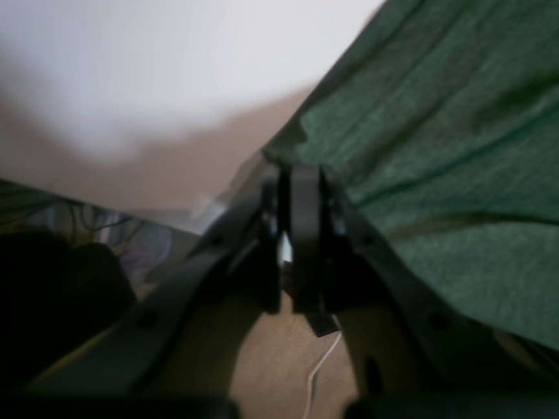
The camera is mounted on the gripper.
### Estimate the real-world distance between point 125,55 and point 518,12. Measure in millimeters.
about 194 millimeters

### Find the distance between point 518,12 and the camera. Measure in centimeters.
about 15.4 centimeters

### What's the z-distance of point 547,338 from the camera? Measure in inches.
about 6.9 inches

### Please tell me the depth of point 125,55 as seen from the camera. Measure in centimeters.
about 18.7 centimeters

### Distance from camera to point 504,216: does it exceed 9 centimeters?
yep

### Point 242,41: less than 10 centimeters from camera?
nope

